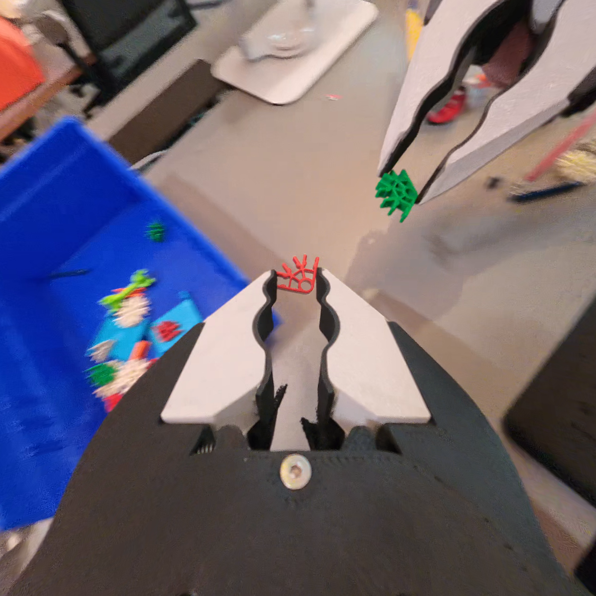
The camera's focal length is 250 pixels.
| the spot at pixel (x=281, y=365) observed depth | 25 centimeters |
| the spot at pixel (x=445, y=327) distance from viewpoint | 23 centimeters |
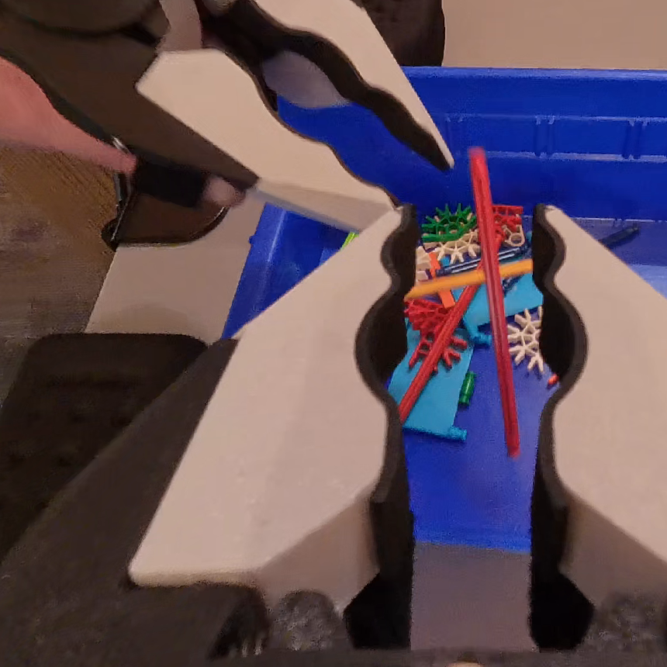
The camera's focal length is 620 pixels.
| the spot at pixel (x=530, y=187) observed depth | 33 centimeters |
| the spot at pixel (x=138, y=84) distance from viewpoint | 18 centimeters |
